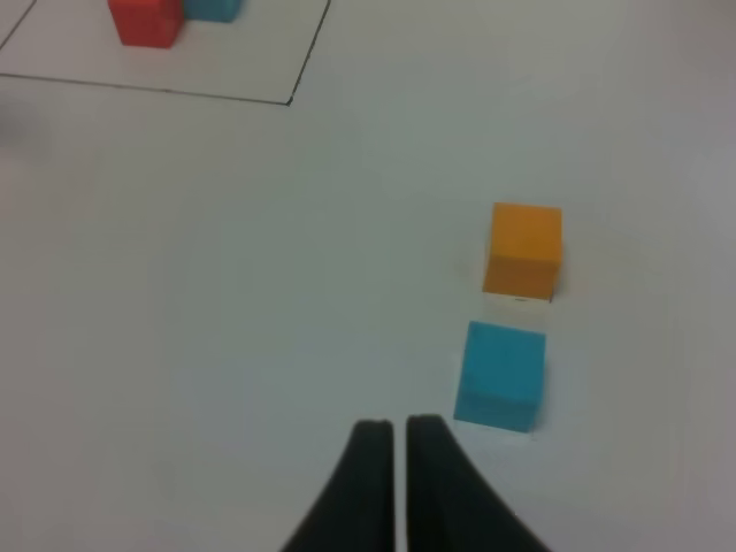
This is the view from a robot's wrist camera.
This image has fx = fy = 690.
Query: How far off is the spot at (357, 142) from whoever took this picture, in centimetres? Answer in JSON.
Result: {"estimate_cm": 50}
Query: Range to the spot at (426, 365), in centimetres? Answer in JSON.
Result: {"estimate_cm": 39}
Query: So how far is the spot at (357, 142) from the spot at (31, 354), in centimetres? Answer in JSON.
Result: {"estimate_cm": 25}
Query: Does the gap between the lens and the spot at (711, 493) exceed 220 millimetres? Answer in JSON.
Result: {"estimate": true}
